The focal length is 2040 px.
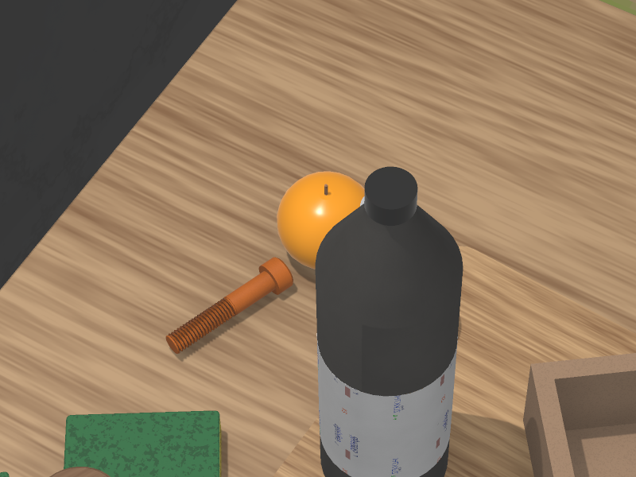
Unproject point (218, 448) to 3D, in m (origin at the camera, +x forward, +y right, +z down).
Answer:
(1.378, -0.068, 0.142)

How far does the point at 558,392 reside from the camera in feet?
4.470

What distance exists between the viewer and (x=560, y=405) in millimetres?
1378

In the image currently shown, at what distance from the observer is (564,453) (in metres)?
1.315

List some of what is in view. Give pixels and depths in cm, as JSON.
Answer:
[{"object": "bottle", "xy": [387, 335], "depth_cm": 119.2}]

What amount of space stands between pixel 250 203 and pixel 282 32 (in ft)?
0.556

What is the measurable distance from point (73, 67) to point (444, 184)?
0.957 ft

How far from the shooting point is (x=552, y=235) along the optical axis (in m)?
1.507

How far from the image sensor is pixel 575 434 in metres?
1.405

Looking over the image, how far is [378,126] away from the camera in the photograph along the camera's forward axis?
156.8 centimetres

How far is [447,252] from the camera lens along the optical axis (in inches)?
47.00

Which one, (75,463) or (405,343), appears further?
(75,463)

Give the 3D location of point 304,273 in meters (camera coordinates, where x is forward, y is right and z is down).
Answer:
(1.491, -0.010, 0.026)

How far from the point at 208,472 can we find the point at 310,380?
11.4 cm

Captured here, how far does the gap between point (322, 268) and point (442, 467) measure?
23.2 cm

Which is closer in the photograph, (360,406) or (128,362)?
(360,406)

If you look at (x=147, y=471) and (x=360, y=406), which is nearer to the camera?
(x=360, y=406)

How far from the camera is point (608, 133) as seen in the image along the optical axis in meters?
1.561
